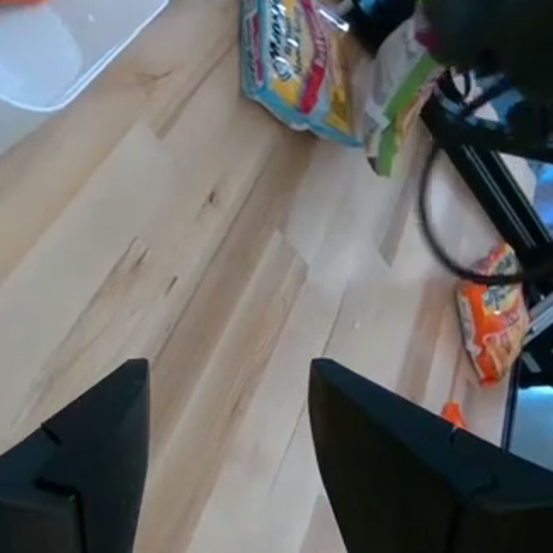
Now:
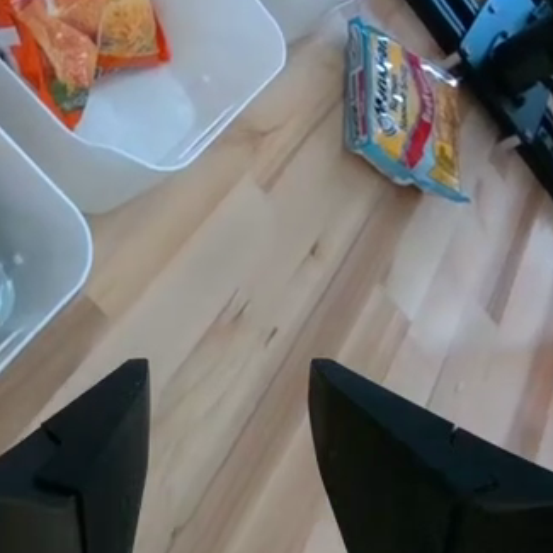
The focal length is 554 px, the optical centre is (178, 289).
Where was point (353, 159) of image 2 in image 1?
[249, 104]
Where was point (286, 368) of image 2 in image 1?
[189, 314]
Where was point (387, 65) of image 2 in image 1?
[280, 8]
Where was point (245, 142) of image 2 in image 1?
[138, 86]
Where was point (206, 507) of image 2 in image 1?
hidden
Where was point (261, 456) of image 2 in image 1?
[165, 405]
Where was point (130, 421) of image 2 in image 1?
on the gripper
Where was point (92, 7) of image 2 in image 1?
out of view
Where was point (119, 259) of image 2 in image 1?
[5, 211]
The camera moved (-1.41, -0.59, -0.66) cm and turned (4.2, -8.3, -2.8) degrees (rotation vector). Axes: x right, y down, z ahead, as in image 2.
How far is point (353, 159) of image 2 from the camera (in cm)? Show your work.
In image 1: (249, 104)
Lens distortion: small
With the camera's turn undone = (249, 104) rotated by (-4.2, 8.3, 2.8) degrees = (338, 149)
Disparity in x = 338 - 353 = -15 px
Pixels from centre = 338 - 178 = 160 px
Depth = (focal length * move right - pixels from centre * move ahead) / disparity = (554 * (-1.41) - 160 * (-0.66)) / (-15) = (-781.14 - (-105.6)) / (-15) = -675.54 / (-15) = 45.0 cm
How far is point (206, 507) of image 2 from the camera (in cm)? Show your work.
In image 1: hidden, so can't triangulate
Depth: about 30.2 cm
